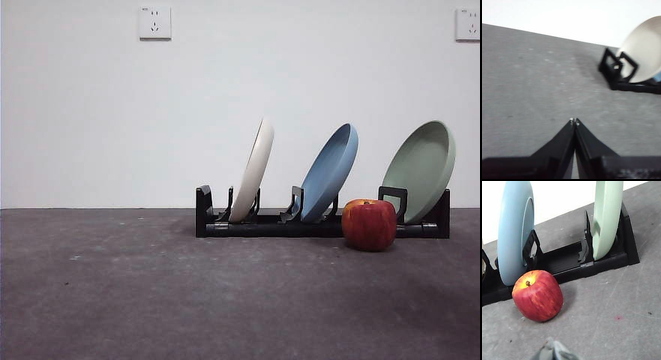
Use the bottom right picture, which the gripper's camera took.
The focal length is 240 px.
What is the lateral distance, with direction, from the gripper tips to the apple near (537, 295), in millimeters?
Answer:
21 mm left, approximately.
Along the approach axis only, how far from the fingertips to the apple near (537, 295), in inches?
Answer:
7.1 in ahead.
